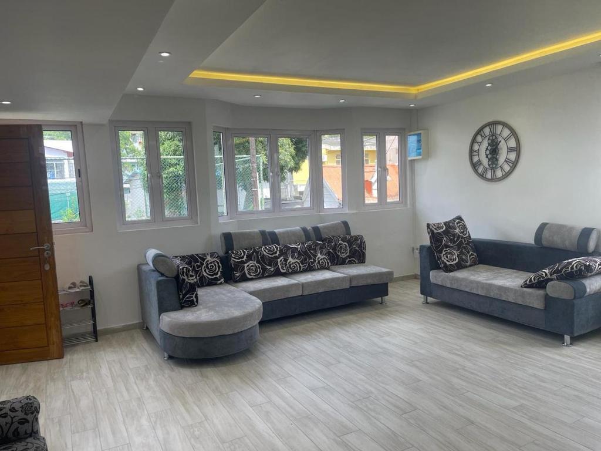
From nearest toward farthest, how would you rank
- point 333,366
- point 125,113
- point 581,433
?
point 581,433 < point 333,366 < point 125,113

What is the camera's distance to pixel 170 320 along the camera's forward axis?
3693 millimetres

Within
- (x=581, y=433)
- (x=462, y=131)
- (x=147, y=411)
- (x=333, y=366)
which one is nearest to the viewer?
(x=581, y=433)

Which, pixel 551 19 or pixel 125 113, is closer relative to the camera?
pixel 551 19

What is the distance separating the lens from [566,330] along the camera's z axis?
3.78 metres

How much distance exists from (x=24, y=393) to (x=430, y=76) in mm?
4949

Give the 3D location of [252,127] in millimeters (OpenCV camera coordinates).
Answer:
(-625, -1268, 5594)

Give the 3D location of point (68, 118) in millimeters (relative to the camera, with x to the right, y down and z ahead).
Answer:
(-2248, -1032, 4199)

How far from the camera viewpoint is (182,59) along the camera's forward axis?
3.35 meters

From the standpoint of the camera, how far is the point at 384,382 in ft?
10.8

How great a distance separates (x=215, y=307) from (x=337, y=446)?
5.88ft

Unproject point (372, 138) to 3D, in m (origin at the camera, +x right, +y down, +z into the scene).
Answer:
(1.06, -1.28, 6.35)

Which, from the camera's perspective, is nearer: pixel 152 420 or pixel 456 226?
pixel 152 420

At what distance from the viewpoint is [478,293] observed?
455 centimetres

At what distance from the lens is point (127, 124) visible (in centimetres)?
476

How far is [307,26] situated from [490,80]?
2.49 m

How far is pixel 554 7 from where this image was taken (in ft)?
9.98

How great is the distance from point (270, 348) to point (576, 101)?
3.96m

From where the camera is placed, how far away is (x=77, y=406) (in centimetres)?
311

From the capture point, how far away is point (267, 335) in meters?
4.41

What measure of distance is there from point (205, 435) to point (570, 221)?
417cm

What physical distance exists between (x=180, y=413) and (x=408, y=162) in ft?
16.1

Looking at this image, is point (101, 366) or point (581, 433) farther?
point (101, 366)
